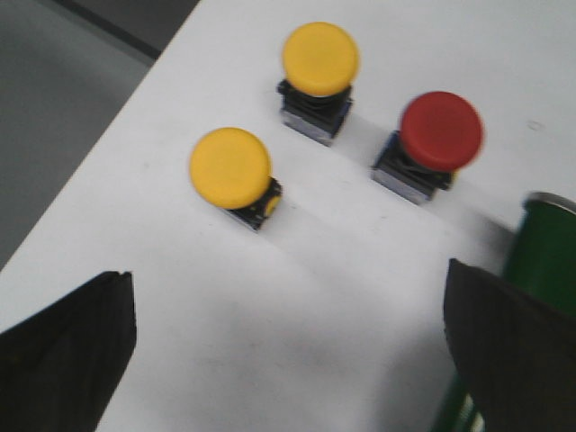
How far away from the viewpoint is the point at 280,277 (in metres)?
0.261

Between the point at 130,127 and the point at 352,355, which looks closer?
the point at 352,355

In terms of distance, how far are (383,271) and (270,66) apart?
0.152 meters

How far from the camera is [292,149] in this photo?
28.1 cm

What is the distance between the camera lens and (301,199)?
0.894 ft

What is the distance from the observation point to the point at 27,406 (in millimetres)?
61

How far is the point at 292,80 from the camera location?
21.3 centimetres

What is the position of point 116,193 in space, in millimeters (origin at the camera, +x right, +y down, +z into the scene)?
(-107, -2, 275)

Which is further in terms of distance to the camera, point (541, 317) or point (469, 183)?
point (469, 183)

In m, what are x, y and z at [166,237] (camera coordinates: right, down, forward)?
(-0.074, 0.025, 0.268)

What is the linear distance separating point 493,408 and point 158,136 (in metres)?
0.249

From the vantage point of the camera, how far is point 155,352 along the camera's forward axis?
252 mm

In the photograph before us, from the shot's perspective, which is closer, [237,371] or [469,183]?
[237,371]

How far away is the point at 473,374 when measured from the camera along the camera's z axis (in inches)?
3.49

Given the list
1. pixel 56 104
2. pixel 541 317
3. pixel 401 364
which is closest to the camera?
pixel 541 317

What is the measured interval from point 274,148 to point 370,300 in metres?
0.110

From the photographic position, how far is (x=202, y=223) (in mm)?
270

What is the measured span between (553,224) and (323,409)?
150mm

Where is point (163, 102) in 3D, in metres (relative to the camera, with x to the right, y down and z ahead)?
(-0.082, -0.062, 0.290)

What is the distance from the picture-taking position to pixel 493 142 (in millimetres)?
279

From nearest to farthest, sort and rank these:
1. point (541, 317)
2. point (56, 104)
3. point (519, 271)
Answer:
1. point (541, 317)
2. point (519, 271)
3. point (56, 104)

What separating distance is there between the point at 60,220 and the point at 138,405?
11.8cm
